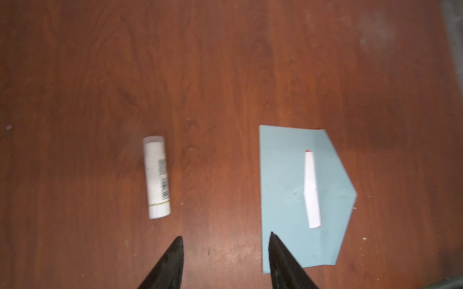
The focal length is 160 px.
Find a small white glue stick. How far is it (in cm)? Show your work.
Position in the image: (156, 177)
Edges: (146, 178), (167, 176)
Span in pixels = sqrt((167 - 146)^2 + (178 - 176)^2) = 21 px
True span: about 2.6 cm
Distance = focal length * true span / span in pixels = 160 * 2.6 / 21 = 19.8 cm
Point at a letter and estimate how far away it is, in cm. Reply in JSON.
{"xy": [284, 193], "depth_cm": 27.9}
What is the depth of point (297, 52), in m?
0.333
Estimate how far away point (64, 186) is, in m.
0.203
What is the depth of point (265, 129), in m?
0.287
